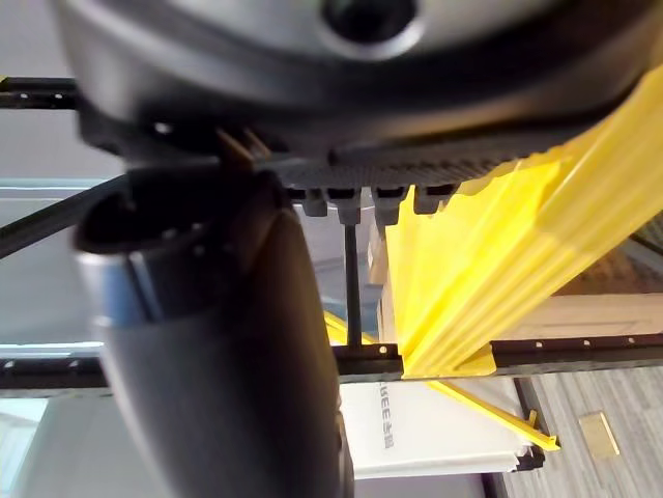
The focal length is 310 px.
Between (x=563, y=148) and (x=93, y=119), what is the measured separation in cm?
13.1

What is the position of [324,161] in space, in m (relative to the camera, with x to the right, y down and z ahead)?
(-0.003, -0.021, 0.071)

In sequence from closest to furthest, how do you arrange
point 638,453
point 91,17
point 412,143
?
point 91,17 < point 412,143 < point 638,453

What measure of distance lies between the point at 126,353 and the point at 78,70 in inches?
2.07

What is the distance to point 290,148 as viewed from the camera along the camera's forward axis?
0.218ft

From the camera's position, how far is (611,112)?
0.204 feet

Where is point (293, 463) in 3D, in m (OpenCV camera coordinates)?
(-0.009, 0.042, 0.062)

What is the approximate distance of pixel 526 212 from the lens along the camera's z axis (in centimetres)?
12.1

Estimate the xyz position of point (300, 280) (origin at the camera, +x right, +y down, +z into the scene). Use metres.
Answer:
(-0.007, 0.005, 0.063)

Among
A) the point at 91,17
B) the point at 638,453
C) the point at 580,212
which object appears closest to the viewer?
the point at 91,17

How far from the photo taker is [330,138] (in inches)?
2.52

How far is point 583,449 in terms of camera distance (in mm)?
1013

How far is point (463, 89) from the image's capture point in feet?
0.185

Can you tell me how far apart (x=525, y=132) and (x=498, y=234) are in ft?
0.283

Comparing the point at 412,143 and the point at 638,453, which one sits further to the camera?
the point at 638,453

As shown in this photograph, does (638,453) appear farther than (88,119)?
Yes

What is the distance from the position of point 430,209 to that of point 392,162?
0.068m

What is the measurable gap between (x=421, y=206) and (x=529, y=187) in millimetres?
41

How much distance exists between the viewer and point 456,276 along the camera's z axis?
18.2 centimetres

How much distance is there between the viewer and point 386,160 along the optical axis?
7.1cm

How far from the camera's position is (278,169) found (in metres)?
0.072

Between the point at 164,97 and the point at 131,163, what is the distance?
0.014 m
